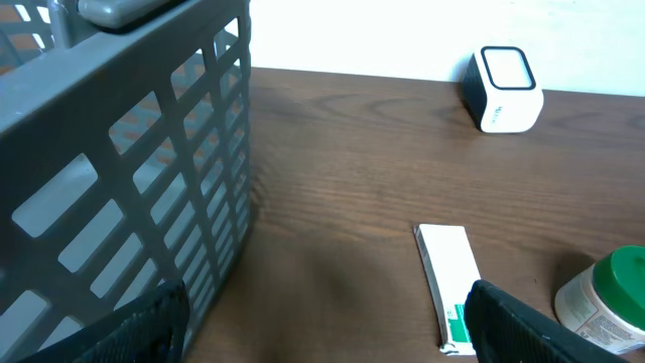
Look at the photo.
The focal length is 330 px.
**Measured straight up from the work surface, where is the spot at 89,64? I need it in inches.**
~10 inches

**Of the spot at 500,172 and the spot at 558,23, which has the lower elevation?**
The spot at 500,172

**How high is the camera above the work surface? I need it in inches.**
~12 inches

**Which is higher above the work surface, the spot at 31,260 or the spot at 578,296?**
The spot at 31,260

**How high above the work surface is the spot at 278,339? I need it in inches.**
~0 inches

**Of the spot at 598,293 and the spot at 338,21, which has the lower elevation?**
The spot at 598,293

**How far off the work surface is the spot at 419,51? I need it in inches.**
~2 inches

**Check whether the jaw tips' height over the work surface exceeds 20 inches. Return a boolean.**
False

